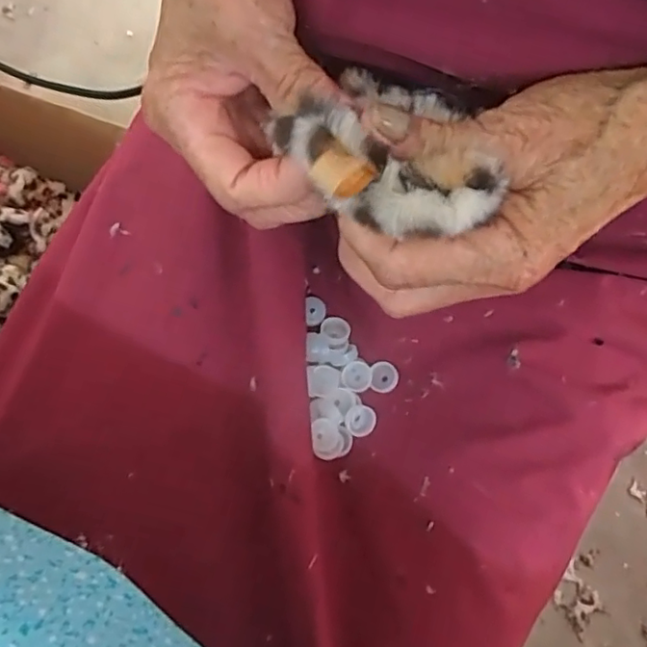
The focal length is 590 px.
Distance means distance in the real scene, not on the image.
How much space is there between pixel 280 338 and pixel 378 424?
75 millimetres

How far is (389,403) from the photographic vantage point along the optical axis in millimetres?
319

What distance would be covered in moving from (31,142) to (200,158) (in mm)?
741

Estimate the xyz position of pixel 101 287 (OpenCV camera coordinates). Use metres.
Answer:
(-0.116, -0.019, 0.308)

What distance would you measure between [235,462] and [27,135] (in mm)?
721

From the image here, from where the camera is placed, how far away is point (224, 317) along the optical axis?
0.311m

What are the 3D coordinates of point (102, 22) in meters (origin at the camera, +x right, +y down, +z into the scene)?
(-0.411, -0.559, 1.093)

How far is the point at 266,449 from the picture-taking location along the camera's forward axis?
11.84 inches

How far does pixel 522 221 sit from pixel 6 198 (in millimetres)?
810

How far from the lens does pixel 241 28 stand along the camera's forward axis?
0.205 meters

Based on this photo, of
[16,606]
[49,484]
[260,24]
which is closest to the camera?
[16,606]

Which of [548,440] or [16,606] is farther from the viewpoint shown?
[548,440]

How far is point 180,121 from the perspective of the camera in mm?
219

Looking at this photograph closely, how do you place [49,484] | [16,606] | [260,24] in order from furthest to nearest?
[49,484] > [260,24] > [16,606]

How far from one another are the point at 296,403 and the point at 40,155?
74.7cm

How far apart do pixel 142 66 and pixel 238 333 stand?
950 millimetres

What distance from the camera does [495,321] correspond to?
0.289 metres

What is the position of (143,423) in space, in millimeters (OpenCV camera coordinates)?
(-90, 50, 296)

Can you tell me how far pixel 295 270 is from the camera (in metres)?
0.299

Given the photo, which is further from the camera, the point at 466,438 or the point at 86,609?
the point at 466,438

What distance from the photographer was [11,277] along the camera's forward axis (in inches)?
30.19

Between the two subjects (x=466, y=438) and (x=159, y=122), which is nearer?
(x=159, y=122)

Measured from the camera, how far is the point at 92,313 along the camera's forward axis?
0.303 meters
